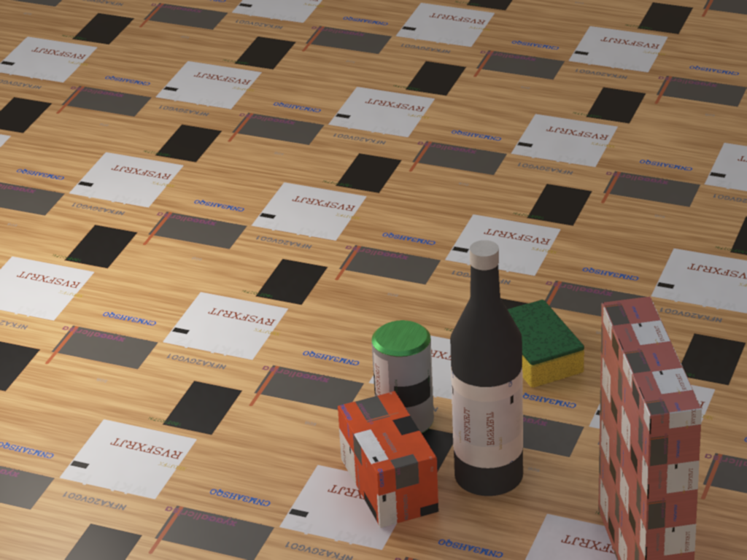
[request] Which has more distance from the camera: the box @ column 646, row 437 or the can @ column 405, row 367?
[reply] the can
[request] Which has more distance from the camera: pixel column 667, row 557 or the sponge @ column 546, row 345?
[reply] the sponge @ column 546, row 345
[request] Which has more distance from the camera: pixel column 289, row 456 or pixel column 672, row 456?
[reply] pixel column 289, row 456
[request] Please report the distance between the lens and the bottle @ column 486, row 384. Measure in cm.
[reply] 231 cm
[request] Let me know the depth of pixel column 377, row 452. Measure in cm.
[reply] 234 cm
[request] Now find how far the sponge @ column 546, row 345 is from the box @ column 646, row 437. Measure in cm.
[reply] 48 cm
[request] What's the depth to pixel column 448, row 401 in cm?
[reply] 254 cm
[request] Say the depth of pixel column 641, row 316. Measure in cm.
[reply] 219 cm
